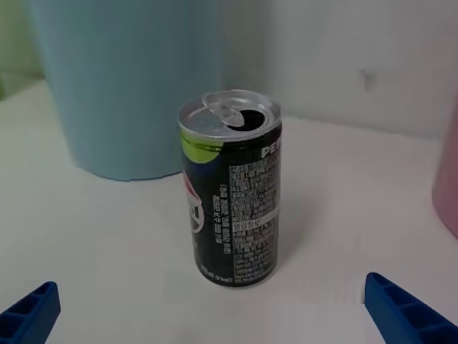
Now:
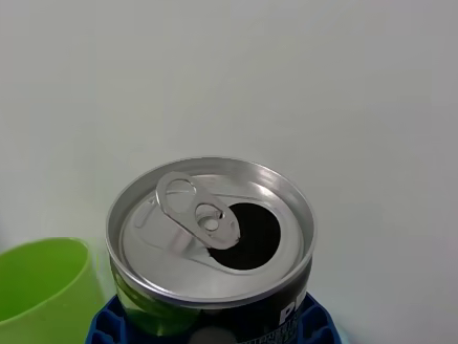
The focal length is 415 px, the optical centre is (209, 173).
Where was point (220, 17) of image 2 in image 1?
out of view
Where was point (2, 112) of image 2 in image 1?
out of view
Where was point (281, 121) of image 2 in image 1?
out of view
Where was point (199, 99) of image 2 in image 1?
out of view
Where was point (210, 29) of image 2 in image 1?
out of view
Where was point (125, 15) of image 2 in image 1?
out of view
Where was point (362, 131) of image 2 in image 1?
out of view
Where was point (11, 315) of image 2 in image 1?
out of view
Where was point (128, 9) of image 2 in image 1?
out of view
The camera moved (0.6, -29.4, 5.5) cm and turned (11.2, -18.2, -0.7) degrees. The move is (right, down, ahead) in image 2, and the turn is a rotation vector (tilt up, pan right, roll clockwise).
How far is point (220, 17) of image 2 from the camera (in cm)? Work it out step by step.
In image 1: out of view, so can't triangulate
Estimated depth ~ 26.7 cm
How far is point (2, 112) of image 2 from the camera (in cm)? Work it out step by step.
In image 1: out of view, so can't triangulate
Estimated depth ~ 57.4 cm
